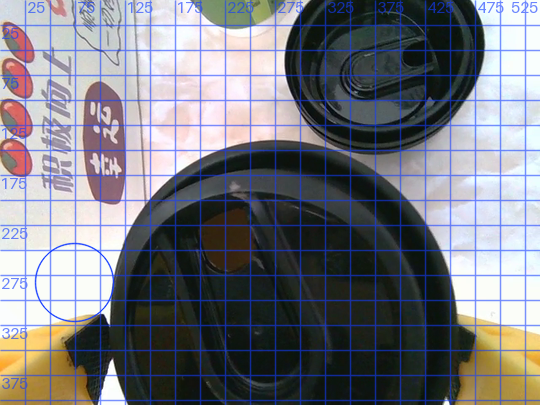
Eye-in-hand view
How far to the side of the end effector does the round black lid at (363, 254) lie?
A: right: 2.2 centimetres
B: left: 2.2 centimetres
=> A
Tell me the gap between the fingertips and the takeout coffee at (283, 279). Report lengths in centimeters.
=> 2.0 centimetres
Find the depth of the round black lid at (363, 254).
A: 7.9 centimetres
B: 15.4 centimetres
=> A
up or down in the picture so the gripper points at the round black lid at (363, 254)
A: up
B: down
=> A
